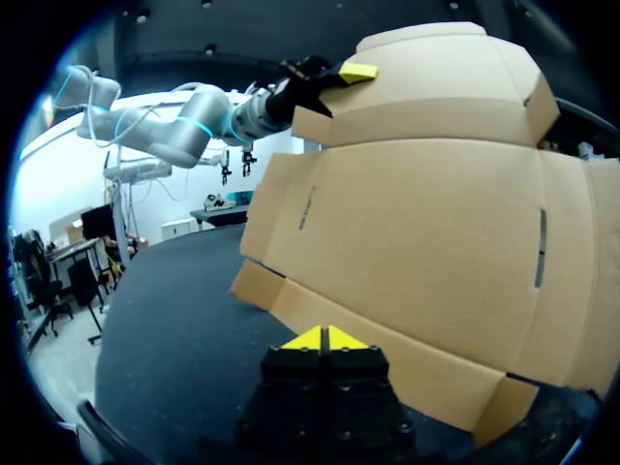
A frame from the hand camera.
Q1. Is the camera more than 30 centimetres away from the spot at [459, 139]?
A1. No.

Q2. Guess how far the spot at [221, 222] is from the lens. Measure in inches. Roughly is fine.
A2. 45 inches.

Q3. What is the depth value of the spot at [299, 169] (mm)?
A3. 219 millimetres.

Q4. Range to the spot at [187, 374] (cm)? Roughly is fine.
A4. 10 centimetres.

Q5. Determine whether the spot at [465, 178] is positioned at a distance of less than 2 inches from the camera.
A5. No.

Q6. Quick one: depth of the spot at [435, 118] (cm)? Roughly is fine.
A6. 12 centimetres.

